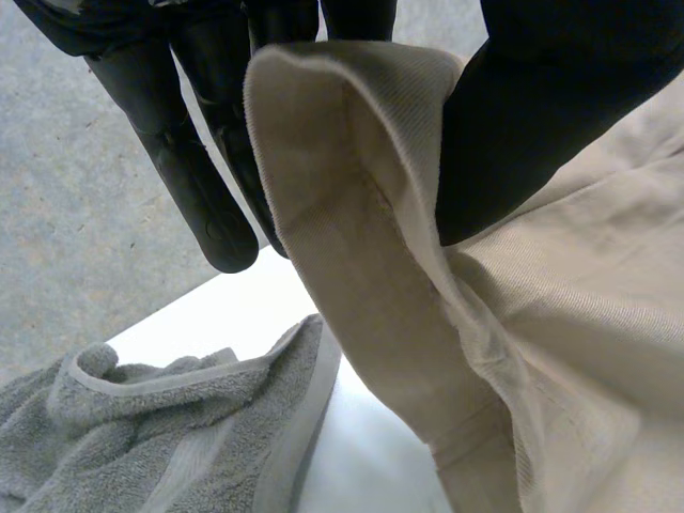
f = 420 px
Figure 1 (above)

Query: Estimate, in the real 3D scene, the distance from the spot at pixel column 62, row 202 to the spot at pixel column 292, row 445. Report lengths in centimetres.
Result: 48.5
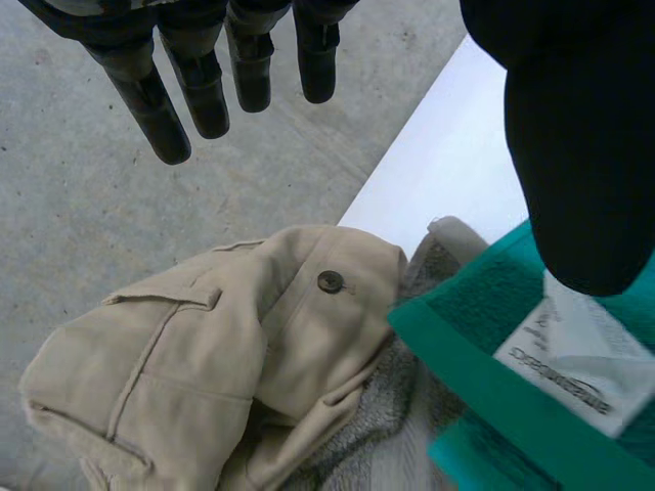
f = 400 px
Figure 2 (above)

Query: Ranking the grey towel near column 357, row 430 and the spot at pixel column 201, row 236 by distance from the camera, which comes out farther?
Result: spot at pixel column 201, row 236
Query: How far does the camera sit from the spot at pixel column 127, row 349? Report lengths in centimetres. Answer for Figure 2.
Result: 16.1
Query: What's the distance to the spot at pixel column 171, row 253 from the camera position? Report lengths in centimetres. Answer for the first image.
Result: 61.3
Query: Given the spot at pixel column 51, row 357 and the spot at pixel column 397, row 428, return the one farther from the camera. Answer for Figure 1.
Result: spot at pixel column 51, row 357
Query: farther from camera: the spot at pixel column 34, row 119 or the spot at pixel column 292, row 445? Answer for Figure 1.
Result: spot at pixel column 34, row 119
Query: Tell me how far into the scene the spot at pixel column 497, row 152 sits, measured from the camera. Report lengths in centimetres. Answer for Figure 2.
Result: 31.1
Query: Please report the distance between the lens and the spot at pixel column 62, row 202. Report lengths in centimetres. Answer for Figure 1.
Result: 53.7
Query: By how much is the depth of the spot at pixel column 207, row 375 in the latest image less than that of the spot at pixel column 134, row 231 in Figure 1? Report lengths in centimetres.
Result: 41.9
